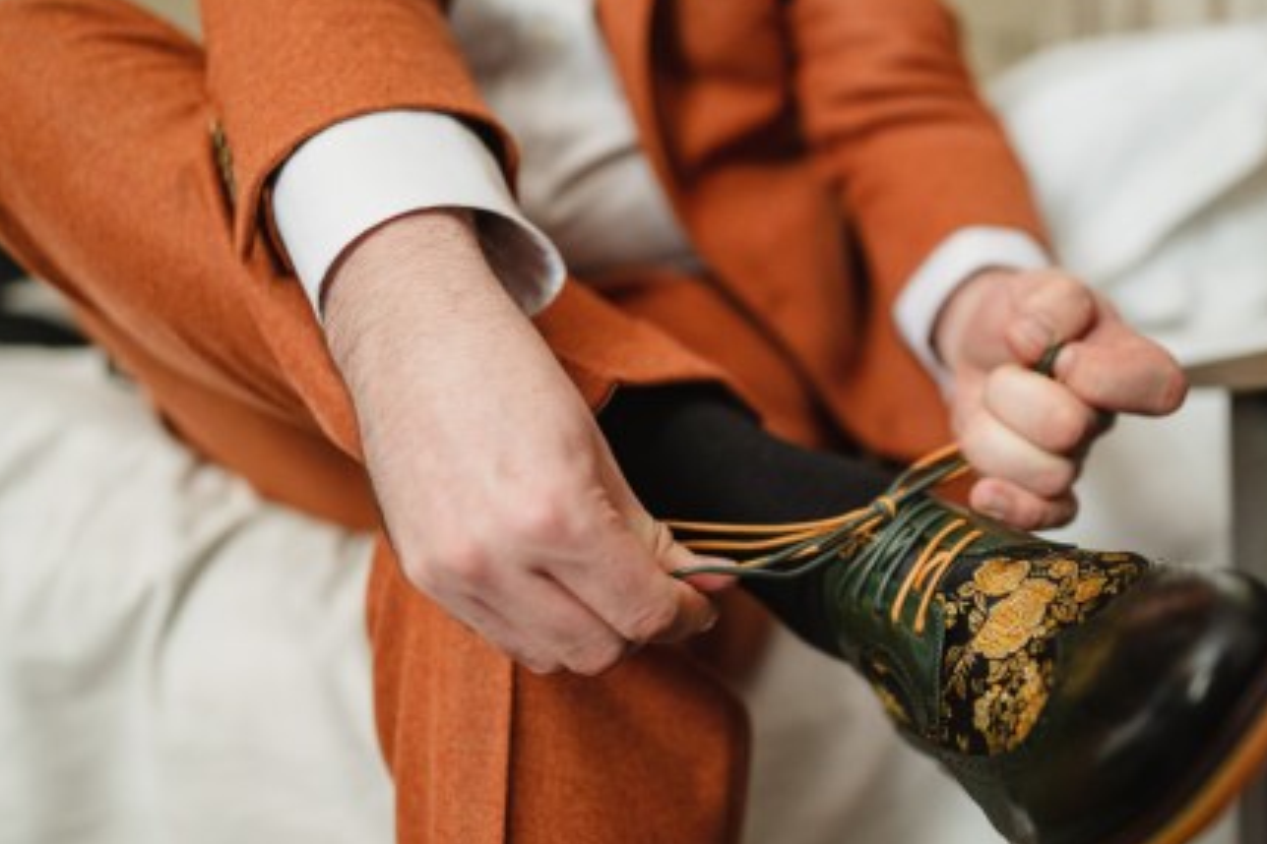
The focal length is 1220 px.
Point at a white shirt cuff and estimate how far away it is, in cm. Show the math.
Location: (397, 187)
Endpoints: (279, 172), (556, 249)
Size in pixels = sqrt((556 - 279)^2 + (249 - 172)^2) = 288 px
True size ≈ 11.3 cm
Distance from the camera = focal length * true size / size in pixels = 1220 * 11.3 / 288 = 47.9 cm
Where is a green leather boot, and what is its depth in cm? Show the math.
Location: (1055, 674)
Endpoints: (677, 526), (1262, 762)
Size in pixels = sqrt((1262 - 677)^2 + (762 - 526)^2) = 631 px
True size ≈ 22.1 cm
Distance from the camera = focal length * true size / size in pixels = 1220 * 22.1 / 631 = 42.7 cm
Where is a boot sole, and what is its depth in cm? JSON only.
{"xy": [1221, 780], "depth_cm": 40.1}
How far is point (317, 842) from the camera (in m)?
0.696
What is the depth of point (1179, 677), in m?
0.401
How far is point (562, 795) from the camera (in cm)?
50.8
